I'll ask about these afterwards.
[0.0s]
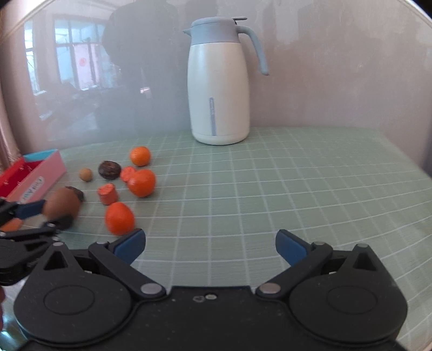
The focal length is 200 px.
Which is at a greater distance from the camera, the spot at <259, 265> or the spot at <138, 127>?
the spot at <138, 127>

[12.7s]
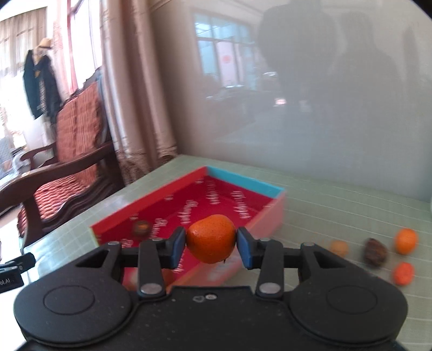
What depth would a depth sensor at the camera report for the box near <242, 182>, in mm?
approximately 332 millimeters

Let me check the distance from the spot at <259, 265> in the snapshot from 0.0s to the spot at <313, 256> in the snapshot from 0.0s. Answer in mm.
approximately 129 millimeters

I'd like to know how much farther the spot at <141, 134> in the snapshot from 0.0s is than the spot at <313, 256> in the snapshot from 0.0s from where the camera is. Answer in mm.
approximately 479 millimeters

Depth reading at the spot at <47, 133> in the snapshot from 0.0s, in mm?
approximately 532 millimeters

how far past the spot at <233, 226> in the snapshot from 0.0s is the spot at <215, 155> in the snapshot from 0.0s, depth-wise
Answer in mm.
approximately 154 millimeters

